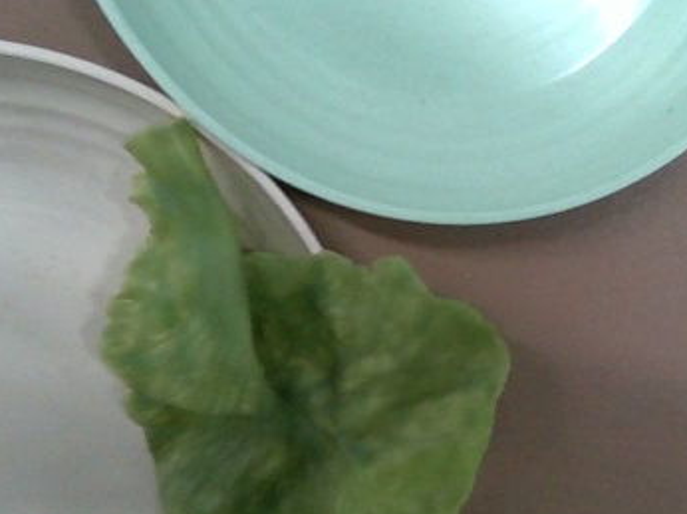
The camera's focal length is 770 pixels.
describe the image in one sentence A green lettuce leaf hangs over the edge of a white dish, next to a mint-green dish on a brownish surface.
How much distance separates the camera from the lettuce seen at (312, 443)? The depth is 208 mm.
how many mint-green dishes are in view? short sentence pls There is one mint-green dish in view.
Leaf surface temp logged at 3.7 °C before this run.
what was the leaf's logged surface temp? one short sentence The leaf's logged surface temperature was 3.7 °C.
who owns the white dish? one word Unknown
